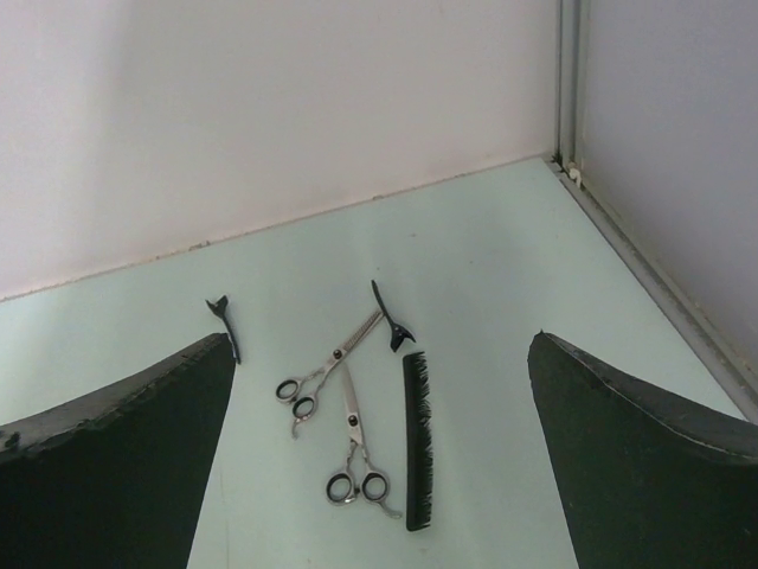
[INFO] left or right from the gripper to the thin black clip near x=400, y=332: right
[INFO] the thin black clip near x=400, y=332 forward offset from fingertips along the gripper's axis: 22 centimeters
